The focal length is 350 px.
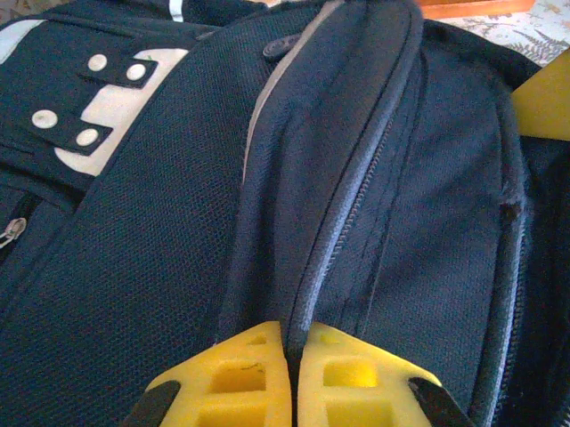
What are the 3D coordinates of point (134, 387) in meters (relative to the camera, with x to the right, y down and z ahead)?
(-0.050, 0.056, 0.111)

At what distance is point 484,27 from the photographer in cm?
41.4

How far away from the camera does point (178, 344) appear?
116mm

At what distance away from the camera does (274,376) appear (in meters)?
0.065

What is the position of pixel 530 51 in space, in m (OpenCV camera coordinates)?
(0.281, -0.189, 0.398)

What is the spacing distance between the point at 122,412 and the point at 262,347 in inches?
2.58

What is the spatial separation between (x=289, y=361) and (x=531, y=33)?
1.681ft

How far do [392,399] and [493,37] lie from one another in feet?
1.571

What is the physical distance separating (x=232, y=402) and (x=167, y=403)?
0.035 feet

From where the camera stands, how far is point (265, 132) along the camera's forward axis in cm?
11.9

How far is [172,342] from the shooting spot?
117 millimetres

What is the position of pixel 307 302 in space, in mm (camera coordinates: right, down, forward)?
(4, 20, 78)

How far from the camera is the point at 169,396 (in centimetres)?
5.9

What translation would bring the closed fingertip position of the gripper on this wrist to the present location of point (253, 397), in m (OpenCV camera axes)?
(-0.008, -0.003, -0.034)

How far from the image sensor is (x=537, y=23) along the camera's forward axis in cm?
42.2

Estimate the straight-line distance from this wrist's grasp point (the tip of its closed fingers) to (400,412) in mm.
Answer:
42

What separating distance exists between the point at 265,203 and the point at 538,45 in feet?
1.502

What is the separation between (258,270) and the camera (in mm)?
113

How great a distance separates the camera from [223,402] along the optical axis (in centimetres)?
5.9

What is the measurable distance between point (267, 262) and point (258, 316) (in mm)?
17
